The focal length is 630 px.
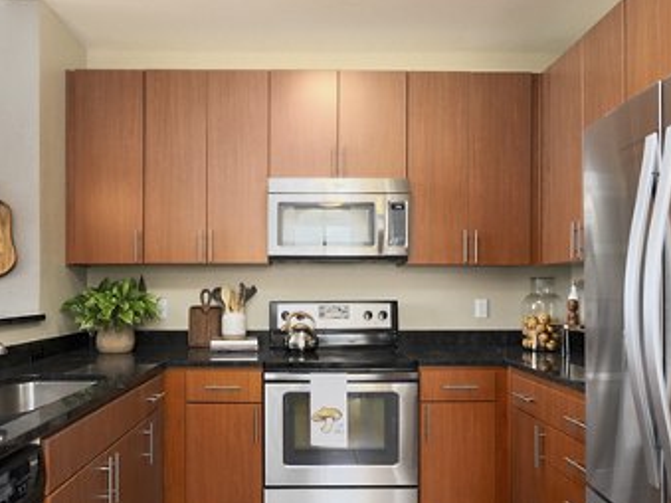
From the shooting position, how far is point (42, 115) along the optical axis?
2972 millimetres

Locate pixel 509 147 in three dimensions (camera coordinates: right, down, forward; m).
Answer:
(0.92, -0.54, 3.43)

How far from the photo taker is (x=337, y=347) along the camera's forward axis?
3.49 meters

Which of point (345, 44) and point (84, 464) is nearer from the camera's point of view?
point (84, 464)

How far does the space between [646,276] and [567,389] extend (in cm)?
110

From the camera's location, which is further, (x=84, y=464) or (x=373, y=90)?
(x=373, y=90)

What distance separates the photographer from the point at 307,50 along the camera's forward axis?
3.62m

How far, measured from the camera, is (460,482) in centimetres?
300

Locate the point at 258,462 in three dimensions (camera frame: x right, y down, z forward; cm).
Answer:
(-37, 101, 295)

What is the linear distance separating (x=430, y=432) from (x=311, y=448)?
58 centimetres

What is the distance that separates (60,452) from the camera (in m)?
1.66

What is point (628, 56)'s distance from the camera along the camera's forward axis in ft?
7.89

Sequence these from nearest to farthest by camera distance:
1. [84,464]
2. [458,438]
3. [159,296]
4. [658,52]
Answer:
1. [84,464]
2. [658,52]
3. [458,438]
4. [159,296]

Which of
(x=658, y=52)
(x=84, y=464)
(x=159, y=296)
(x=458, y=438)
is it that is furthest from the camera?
(x=159, y=296)

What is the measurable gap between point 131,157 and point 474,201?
5.99 ft

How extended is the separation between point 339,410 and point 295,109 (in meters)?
1.57

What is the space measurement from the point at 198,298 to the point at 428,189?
1.42m

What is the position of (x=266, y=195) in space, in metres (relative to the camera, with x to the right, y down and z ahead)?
(-0.37, -0.29, 3.33)

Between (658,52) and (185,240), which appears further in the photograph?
(185,240)

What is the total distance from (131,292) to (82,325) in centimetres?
30

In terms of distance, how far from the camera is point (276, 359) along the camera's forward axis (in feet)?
10.0

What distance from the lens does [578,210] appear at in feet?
9.38

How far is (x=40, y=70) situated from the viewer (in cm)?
297
